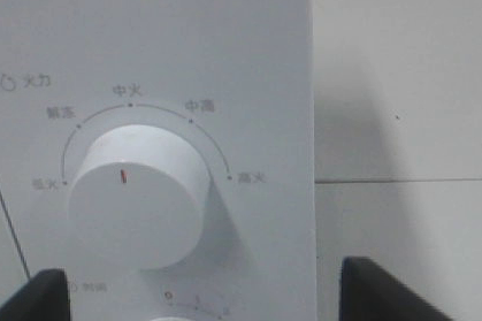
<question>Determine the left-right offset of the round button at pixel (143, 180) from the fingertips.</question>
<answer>1.3 centimetres left, approximately.</answer>
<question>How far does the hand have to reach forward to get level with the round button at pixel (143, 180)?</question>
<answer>It's 2.7 centimetres.</answer>
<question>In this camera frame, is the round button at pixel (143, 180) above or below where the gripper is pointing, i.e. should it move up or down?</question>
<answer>It's up.</answer>
